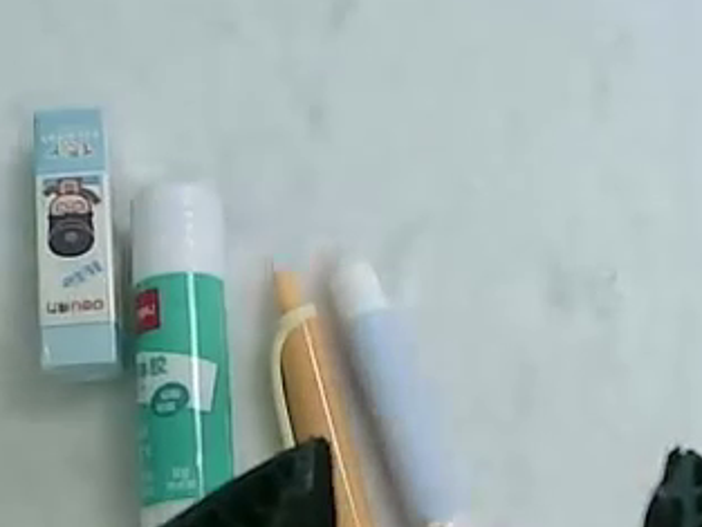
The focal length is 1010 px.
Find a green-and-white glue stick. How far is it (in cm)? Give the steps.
Pixel: (180, 256)
Edge pixels: (136, 359), (228, 355)
Size in the image = √((228 - 136)² + (359 - 355)²) = 92 px
Actual size ≈ 2.0 cm
Depth = focal length × actual size / size in the image = 1010 × 2.0 / 92 = 22.0 cm
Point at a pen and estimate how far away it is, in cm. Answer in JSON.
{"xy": [303, 380], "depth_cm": 23.7}
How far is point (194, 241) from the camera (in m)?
0.234
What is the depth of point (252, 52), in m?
0.269
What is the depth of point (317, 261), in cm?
25.3
